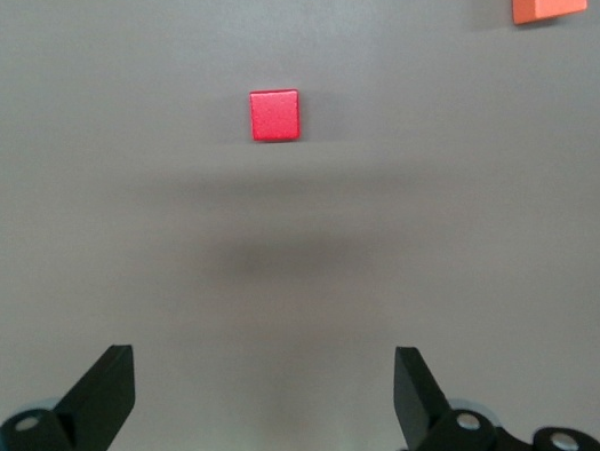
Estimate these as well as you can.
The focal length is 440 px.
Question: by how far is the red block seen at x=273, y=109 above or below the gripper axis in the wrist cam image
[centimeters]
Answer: Up by 11.8 centimetres

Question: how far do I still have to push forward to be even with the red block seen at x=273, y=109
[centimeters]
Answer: Approx. 29.9 centimetres

